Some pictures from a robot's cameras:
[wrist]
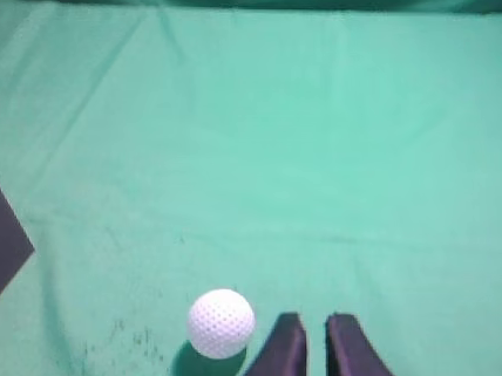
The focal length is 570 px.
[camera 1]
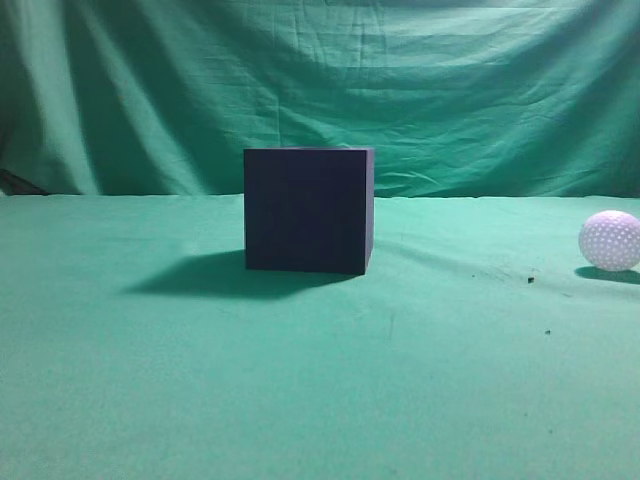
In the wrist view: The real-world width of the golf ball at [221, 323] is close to 3.8 centimeters.
